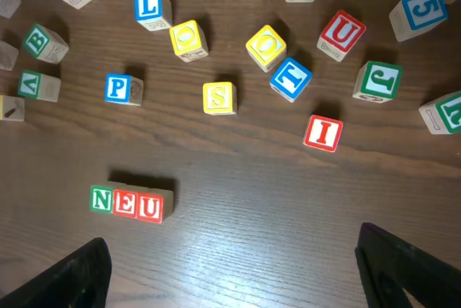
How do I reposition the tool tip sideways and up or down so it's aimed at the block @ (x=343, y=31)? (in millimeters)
Right: 108 millimeters, then up: 68 millimeters
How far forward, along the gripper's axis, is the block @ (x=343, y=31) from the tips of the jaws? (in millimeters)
204 millimeters
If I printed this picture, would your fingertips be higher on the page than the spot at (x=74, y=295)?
Yes
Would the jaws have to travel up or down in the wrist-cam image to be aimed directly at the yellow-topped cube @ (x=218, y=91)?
Up
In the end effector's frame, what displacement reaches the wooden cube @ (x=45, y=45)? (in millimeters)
Left: 211 millimeters, then up: 52 millimeters, then forward: 270 millimeters
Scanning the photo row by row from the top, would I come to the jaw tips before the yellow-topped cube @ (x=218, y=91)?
No
